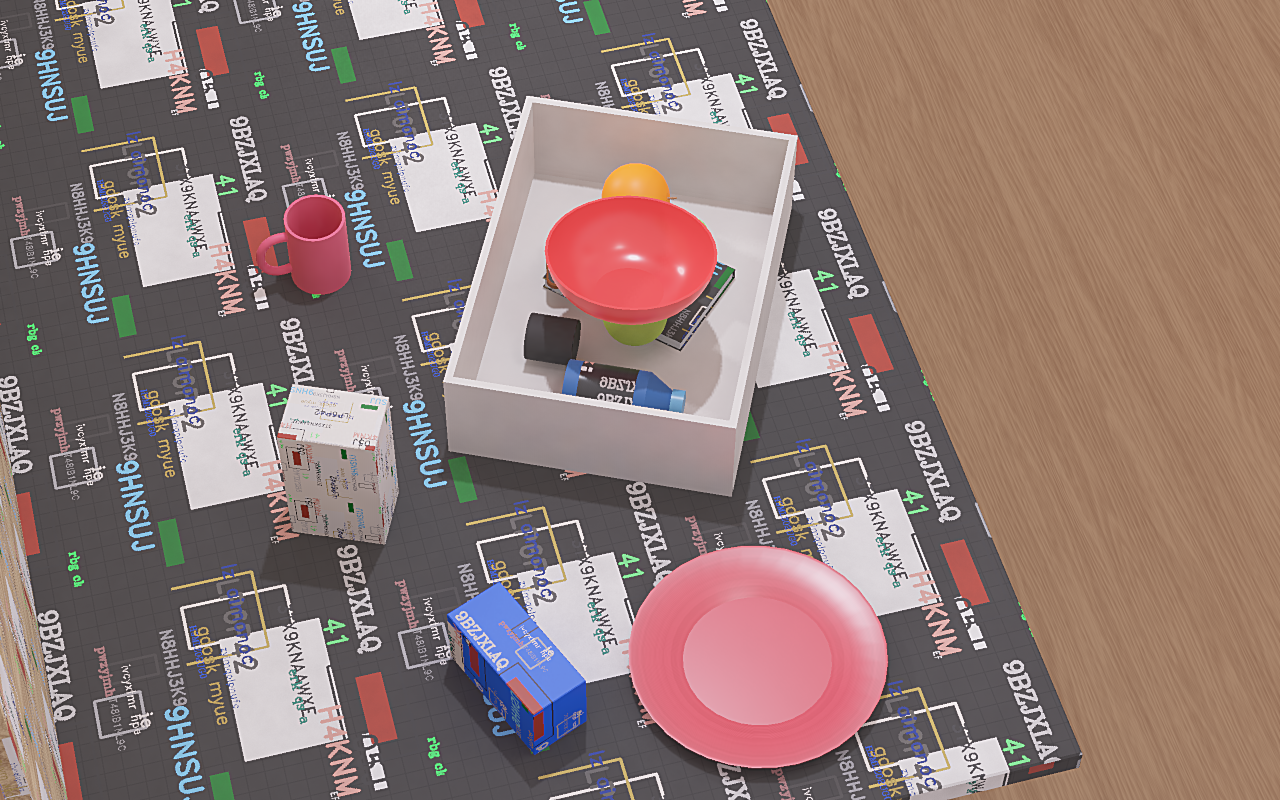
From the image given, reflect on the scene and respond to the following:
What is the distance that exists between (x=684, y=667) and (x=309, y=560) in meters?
0.400

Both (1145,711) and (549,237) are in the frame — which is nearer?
(549,237)

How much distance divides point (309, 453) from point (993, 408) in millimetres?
1501

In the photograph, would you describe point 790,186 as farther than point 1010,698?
Yes

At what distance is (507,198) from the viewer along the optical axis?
9.704 feet

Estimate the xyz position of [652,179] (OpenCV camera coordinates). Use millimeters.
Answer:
(13, -237, 2975)

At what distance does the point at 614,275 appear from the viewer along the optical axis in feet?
9.573

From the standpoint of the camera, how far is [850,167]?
4229 millimetres

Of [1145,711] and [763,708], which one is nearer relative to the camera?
[763,708]

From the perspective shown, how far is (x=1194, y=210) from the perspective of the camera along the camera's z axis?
4.184 metres

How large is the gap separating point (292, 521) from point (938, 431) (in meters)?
0.681

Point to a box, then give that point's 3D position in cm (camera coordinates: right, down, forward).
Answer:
(338, 463), at (-29.6, 6.2, 271.3)

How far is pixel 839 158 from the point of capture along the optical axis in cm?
423.9

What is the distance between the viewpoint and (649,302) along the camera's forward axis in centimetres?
289.0

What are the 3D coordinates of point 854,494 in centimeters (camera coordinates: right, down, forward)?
(22.2, 9.8, 286.1)

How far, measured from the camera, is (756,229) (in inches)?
120.85

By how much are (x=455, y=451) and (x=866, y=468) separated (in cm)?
42.9

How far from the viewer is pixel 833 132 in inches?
168.16

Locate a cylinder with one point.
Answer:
[551, 338]
